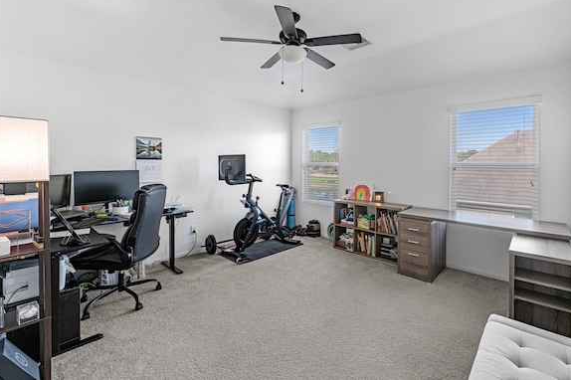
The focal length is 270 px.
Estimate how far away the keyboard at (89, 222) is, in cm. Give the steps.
Edge pixels: (72, 226), (106, 218)
Actual span ≈ 36.6 cm
Apparent span = √((106 - 72)² + (226 - 218)²) = 35 px
Distance from the camera = focal length × actual span / apparent span = 270 × 36.6 / 35 = 282.3 cm
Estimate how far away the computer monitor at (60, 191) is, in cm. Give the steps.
Edge pixels: (60, 174), (60, 208)
Actual span ≈ 35.9 cm
Apparent span = 208 - 174 = 34 px
Distance from the camera = focal length × actual span / apparent span = 270 × 35.9 / 34 = 285.1 cm
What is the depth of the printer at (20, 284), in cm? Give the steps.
Edge pixels: (19, 260), (19, 301)
Actual span ≈ 26.8 cm
Apparent span = 301 - 260 = 41 px
Distance from the camera = focal length × actual span / apparent span = 270 × 26.8 / 41 = 176.5 cm
